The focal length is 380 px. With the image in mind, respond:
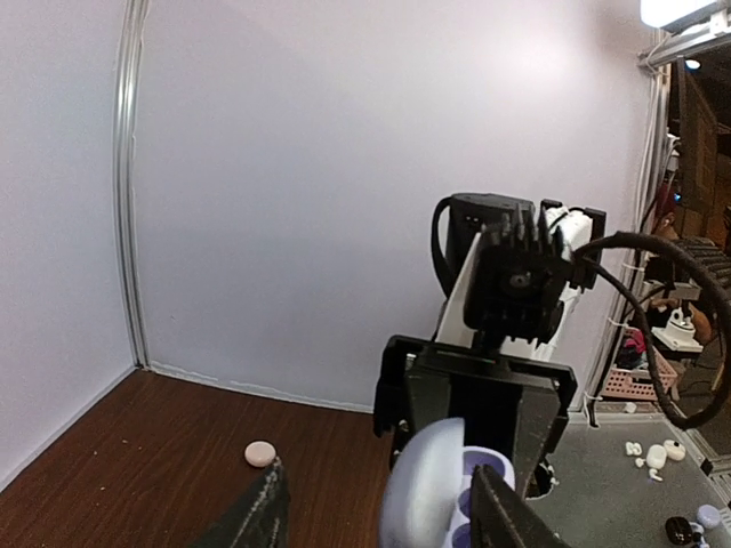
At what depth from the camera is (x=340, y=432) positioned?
2.121ft

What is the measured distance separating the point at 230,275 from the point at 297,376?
0.811 feet

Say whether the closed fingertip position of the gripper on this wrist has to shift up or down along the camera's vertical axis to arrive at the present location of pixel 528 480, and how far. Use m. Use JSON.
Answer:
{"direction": "down", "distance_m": 0.022}

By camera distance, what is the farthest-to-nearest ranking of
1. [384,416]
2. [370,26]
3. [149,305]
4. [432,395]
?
[149,305] → [370,26] → [384,416] → [432,395]

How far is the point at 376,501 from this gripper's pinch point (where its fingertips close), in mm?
483

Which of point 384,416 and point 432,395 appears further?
point 384,416

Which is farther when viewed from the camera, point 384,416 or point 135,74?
point 135,74

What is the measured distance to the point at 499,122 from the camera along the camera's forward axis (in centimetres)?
58.8

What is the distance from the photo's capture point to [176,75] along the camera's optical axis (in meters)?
0.606

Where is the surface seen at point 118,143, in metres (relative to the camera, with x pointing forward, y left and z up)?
(0.632, 0.528, 0.293)

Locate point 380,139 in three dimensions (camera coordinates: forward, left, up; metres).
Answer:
(0.619, -0.009, 0.247)

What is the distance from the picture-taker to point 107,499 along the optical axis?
0.409 m

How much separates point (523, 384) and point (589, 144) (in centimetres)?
59.8

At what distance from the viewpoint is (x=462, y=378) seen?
0.556ft

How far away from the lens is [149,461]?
1.640 feet

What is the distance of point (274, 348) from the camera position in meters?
0.759

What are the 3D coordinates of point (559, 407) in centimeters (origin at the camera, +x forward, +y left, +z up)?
(15.5, -8.3, -5.4)

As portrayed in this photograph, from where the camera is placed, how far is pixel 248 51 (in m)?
0.587

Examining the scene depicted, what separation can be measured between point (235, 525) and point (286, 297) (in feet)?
2.214

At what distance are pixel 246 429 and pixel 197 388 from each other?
170 millimetres

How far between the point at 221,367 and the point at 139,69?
668 mm

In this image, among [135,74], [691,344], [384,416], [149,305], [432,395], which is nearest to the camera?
[432,395]

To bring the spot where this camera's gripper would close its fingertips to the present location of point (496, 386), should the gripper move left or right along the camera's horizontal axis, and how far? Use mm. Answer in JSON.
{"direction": "right", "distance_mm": 54}

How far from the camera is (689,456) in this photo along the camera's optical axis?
1.800ft

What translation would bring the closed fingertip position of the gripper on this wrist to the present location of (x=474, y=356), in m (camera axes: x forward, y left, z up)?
(0.094, -0.049, 0.018)

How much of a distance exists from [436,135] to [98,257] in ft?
2.262

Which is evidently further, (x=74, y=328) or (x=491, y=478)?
(x=74, y=328)
